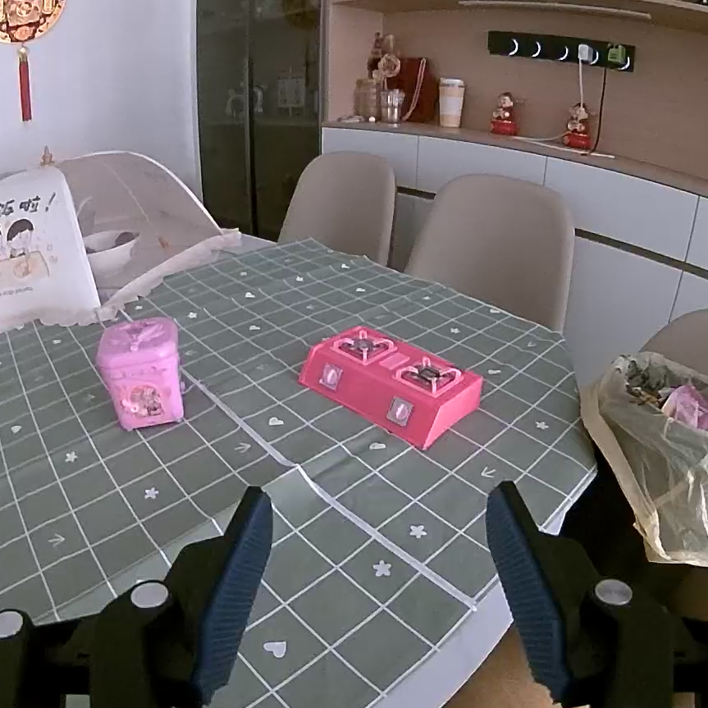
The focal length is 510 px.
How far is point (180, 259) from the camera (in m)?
0.868
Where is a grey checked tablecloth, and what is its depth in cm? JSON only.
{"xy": [52, 494], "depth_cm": 38.8}
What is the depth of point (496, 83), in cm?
142.7
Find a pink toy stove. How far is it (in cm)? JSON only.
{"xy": [390, 387], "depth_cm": 49.8}
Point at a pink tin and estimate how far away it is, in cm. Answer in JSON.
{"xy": [140, 384], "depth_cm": 44.3}
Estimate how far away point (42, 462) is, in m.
0.422
